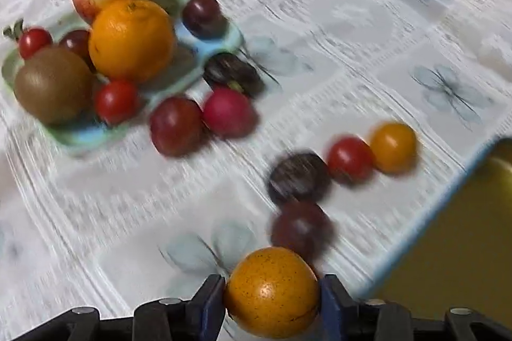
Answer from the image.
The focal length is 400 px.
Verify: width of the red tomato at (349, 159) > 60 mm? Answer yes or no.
no

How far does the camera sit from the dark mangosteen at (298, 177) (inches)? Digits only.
9.9

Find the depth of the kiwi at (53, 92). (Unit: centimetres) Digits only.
23.5

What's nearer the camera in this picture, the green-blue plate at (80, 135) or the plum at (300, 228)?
plum

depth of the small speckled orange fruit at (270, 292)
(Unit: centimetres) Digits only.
13.3

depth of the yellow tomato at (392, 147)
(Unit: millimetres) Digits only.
264

